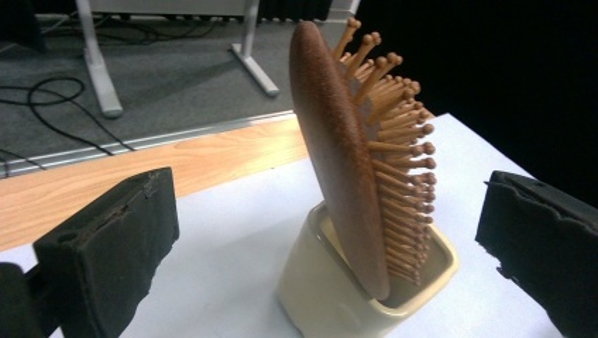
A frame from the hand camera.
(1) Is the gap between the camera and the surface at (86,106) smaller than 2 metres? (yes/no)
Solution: yes
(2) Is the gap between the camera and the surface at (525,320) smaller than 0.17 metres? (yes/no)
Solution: no
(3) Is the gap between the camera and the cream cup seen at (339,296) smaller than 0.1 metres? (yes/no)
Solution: no
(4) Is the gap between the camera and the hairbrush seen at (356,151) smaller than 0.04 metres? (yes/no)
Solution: no
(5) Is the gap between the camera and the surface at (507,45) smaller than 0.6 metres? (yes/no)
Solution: no
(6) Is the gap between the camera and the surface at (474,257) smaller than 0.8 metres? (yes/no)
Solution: yes
